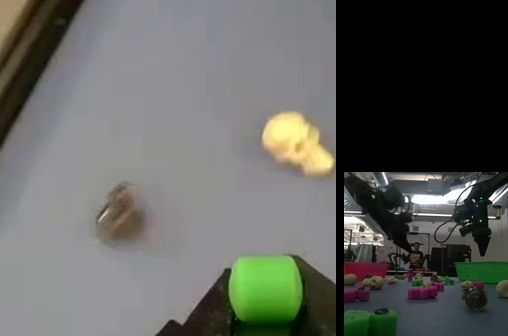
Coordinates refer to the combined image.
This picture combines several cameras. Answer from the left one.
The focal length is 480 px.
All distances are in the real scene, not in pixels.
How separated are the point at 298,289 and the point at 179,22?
8.74 inches

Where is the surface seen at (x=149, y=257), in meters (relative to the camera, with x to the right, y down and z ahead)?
(-0.008, 0.041, 0.215)

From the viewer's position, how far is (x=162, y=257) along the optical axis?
213mm

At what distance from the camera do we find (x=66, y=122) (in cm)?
26.3

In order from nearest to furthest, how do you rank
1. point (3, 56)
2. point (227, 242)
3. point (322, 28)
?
point (227, 242) < point (322, 28) < point (3, 56)

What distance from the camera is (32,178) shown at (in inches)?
9.88

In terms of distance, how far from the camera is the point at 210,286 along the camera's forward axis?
0.087 m

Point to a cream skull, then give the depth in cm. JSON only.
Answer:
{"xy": [295, 141], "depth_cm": 21.0}

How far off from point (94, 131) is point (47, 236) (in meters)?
0.061

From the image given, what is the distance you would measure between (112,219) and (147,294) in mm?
37

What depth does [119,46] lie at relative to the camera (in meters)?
0.280

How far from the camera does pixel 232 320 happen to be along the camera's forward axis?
0.081m

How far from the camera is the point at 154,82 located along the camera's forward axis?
0.856 feet

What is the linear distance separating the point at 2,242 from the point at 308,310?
193 millimetres

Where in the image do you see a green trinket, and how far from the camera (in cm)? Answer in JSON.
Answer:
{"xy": [266, 285], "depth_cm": 8.3}

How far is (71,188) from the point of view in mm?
242

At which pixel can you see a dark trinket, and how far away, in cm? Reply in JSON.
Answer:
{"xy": [118, 212], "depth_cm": 21.5}

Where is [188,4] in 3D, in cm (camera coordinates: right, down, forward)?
(1.2, -9.4, 28.2)

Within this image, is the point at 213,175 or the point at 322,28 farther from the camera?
the point at 322,28

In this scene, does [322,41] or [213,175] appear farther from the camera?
[322,41]
